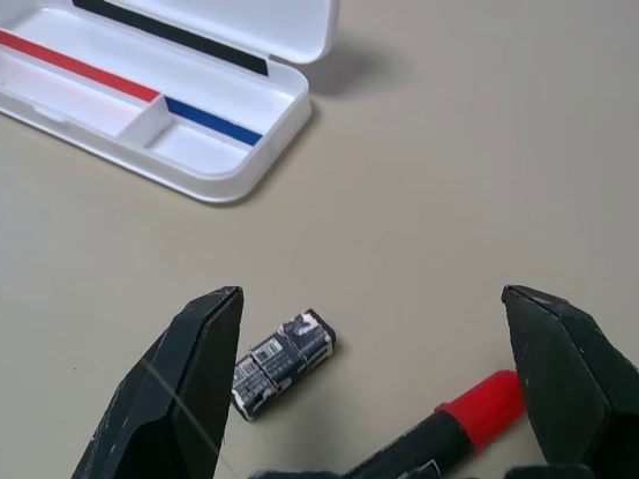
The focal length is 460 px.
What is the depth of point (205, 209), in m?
0.209
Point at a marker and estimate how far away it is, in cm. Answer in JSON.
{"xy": [476, 408], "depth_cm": 16.2}
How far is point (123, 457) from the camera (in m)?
0.070
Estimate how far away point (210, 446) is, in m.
0.095
